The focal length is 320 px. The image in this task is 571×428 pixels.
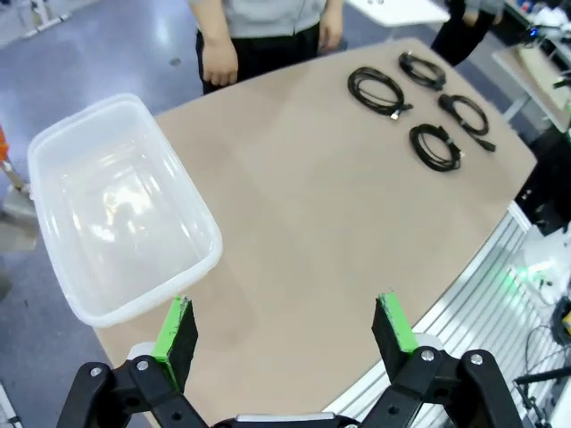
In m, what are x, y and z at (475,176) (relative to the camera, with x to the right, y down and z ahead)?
(0.467, -0.104, 0.691)

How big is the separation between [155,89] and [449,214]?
1825 mm

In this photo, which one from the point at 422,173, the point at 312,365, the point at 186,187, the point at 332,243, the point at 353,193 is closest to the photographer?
the point at 186,187

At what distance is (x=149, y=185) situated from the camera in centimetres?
51.2

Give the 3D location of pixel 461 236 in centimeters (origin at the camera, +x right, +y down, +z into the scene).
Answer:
(36.6, 3.6, 60.1)

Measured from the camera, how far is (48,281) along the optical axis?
3.918 ft

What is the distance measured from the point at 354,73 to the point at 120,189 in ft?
1.968

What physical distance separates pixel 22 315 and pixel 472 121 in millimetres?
1918

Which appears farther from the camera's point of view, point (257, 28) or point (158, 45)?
point (158, 45)

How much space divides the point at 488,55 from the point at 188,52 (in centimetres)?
284.2

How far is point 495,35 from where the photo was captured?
7.296ft

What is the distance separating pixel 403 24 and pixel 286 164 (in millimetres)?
899

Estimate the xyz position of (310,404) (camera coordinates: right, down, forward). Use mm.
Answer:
(37, 269, 417)

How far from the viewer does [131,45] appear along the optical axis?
1.956 m

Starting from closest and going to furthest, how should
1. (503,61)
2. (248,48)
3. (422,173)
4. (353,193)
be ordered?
(353,193) → (422,173) → (248,48) → (503,61)

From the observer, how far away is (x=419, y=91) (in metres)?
0.795

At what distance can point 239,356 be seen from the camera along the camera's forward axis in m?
0.432

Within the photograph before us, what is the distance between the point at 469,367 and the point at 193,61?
229.5 centimetres

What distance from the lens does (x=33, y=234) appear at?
4.160ft

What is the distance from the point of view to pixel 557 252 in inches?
26.79

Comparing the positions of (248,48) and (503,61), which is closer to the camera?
(248,48)

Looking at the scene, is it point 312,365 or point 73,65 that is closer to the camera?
point 312,365

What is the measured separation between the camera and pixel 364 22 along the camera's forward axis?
8.517 feet
